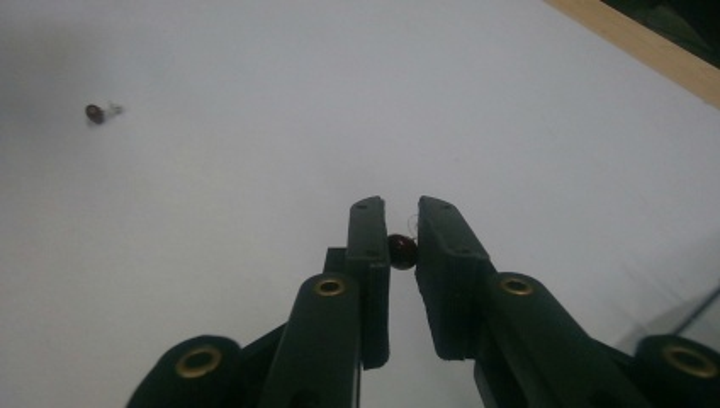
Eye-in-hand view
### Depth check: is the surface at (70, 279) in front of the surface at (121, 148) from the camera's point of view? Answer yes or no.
Yes

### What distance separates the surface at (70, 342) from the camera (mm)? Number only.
166

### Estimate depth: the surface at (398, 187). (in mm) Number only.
226

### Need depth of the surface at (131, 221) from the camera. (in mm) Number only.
202

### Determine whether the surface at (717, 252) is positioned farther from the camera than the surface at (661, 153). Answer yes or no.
No

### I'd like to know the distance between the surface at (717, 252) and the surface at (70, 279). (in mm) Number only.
351

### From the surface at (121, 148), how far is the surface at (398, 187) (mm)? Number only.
176

